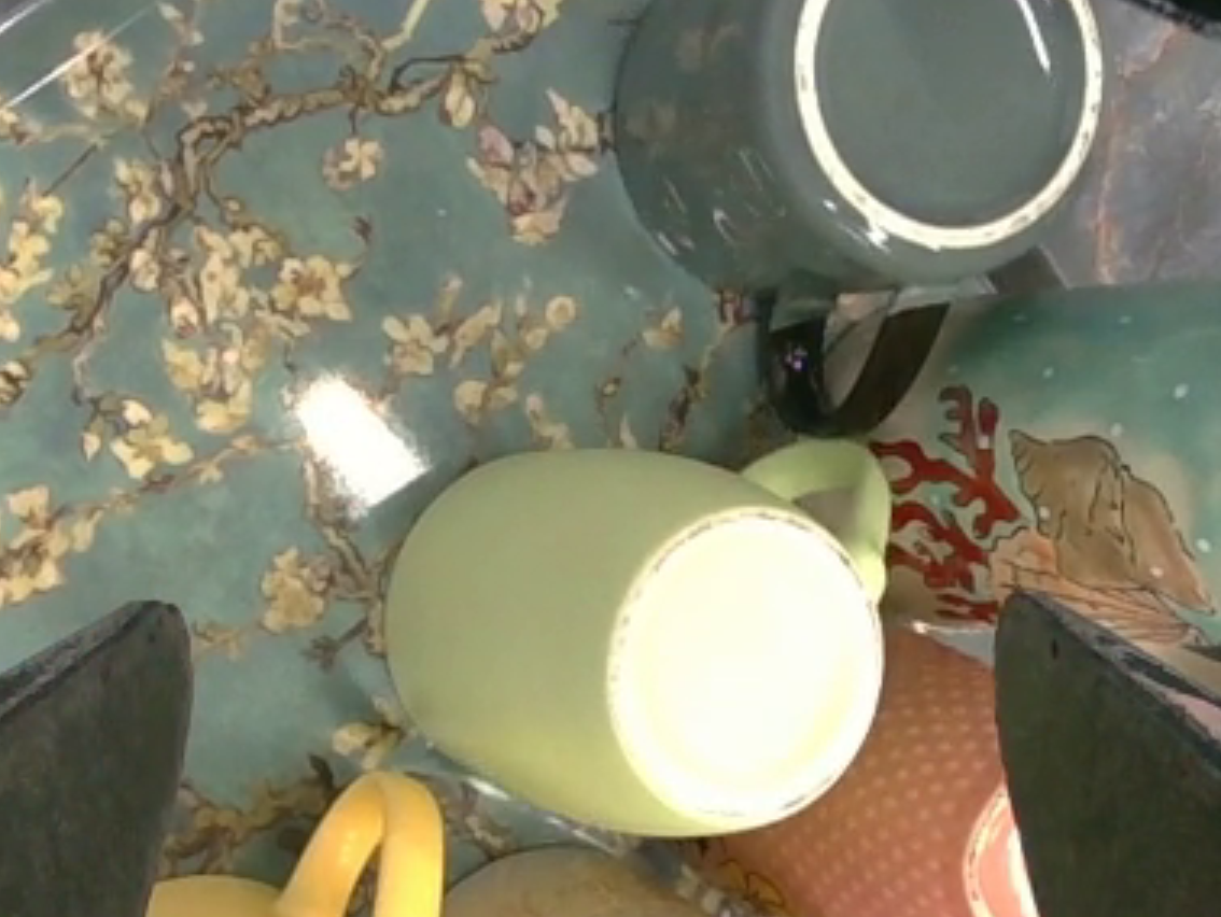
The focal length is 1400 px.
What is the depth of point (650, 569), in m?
0.24
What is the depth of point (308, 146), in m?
0.32
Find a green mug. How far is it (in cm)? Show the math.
Pixel: (634, 644)
Endpoints: (636, 450), (636, 834)
Size in the image = 834 - 450 = 384 px
True size ~ 7.1 cm
Distance = focal length * true size / size in the image = 1400 * 7.1 / 384 = 25.9 cm
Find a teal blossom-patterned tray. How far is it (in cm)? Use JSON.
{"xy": [82, 353], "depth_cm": 30.2}
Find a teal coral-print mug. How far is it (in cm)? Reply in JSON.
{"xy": [1193, 450], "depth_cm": 26.2}
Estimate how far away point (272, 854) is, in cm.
31.6
